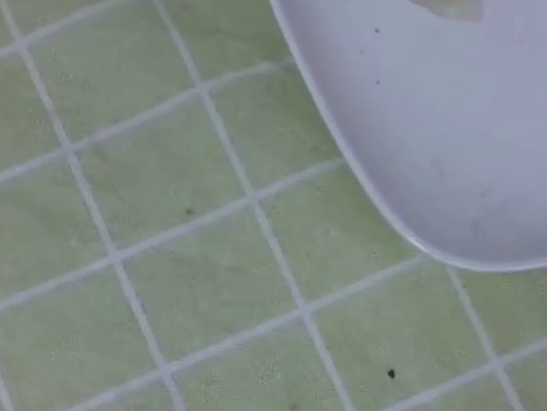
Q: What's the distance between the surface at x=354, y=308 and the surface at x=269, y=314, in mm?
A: 27 mm.
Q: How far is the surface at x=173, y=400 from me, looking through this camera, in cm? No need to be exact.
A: 38 cm.
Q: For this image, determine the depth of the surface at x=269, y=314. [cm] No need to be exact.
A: 39 cm.
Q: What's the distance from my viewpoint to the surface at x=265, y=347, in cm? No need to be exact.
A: 39 cm.
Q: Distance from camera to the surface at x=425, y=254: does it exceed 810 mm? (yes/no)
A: No.
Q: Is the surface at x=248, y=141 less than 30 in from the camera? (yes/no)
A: Yes.
